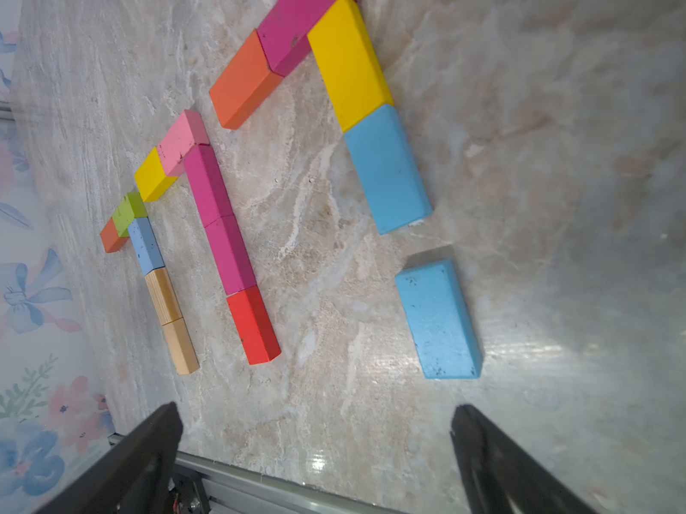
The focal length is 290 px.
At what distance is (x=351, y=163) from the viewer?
181mm

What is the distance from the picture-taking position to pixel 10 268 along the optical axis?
54.2 centimetres

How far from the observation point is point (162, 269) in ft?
1.056

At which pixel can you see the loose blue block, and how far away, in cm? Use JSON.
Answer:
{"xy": [440, 319], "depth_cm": 15.7}

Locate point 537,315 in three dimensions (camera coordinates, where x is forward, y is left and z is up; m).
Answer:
(0.146, -0.093, -0.026)

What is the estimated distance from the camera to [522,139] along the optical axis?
0.447 feet

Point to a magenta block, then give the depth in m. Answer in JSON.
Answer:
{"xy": [284, 36], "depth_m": 0.173}

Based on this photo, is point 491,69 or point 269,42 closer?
point 491,69

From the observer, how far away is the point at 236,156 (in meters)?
0.232

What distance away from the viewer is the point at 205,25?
0.223 metres

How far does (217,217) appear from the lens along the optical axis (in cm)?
23.5

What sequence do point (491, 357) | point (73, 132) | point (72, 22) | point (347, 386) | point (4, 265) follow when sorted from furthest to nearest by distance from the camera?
point (4, 265) > point (73, 132) > point (72, 22) > point (347, 386) > point (491, 357)

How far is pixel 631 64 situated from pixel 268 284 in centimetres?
22.9

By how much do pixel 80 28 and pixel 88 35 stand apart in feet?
0.075

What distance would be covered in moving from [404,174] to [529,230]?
6.3cm

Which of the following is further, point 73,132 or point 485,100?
point 73,132

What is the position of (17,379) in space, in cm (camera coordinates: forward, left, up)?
(51.3, 63.6, -22.3)

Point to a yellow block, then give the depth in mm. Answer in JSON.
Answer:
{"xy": [345, 62], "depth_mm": 156}

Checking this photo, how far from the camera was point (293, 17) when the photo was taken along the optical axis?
0.168 m

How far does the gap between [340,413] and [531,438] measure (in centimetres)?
12.3

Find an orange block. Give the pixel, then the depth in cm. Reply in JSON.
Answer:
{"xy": [245, 81], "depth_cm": 19.4}
